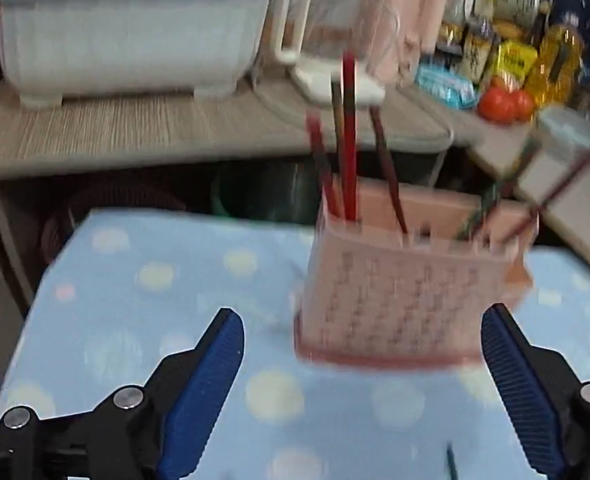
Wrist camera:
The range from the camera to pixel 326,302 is 30.8 cm.
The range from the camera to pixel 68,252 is 39.9 cm.
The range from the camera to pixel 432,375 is 35.1 cm.
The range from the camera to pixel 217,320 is 11.4 cm.
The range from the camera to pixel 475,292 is 29.7 cm.
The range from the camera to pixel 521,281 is 31.5 cm.
